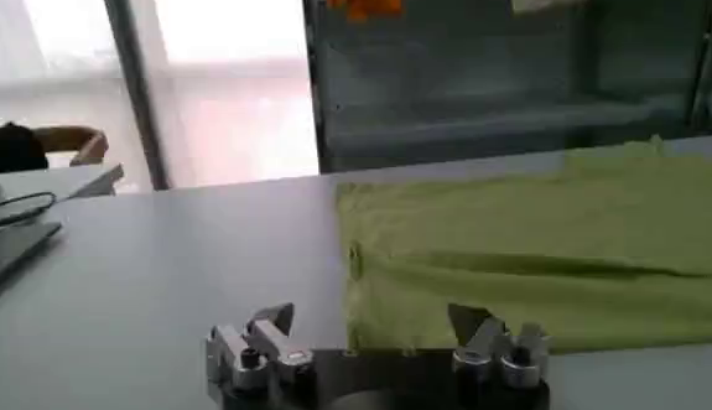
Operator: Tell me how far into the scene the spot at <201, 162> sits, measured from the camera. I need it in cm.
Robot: approximately 167.0 cm
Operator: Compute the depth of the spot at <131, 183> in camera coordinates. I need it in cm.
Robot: approximately 169.7 cm
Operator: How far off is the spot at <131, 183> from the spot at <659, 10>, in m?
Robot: approximately 2.031 m
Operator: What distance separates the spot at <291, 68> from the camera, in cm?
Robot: approximately 153.9 cm
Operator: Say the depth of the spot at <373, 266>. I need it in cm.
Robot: approximately 31.6 cm
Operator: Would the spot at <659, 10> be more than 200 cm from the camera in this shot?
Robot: no
